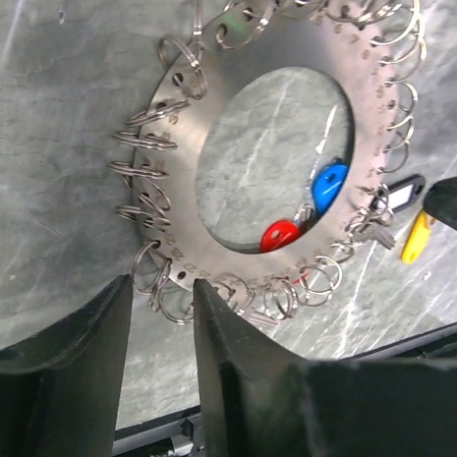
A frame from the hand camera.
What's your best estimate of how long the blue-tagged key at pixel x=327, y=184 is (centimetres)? At its longest, the blue-tagged key at pixel x=327, y=184 measures roughly 2.5 cm.
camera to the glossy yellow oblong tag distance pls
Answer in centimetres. The glossy yellow oblong tag sits 26.4 cm from the camera.
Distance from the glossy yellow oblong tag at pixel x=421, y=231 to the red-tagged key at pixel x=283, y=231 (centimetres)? The Euclidean distance from the red-tagged key at pixel x=283, y=231 to the glossy yellow oblong tag at pixel x=421, y=231 measures 13.1 cm.
